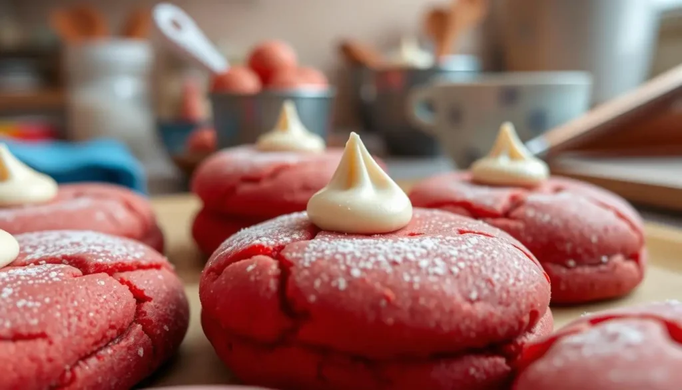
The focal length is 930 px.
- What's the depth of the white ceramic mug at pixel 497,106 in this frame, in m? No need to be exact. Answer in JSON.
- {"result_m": 0.61}
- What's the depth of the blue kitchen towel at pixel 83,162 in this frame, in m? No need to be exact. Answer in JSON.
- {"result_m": 0.57}
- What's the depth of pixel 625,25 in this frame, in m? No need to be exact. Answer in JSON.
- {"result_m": 0.71}
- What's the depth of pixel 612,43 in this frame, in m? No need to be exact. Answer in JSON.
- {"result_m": 0.72}
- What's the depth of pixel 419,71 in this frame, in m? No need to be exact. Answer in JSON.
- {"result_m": 0.72}
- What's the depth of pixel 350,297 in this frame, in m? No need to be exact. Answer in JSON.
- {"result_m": 0.36}
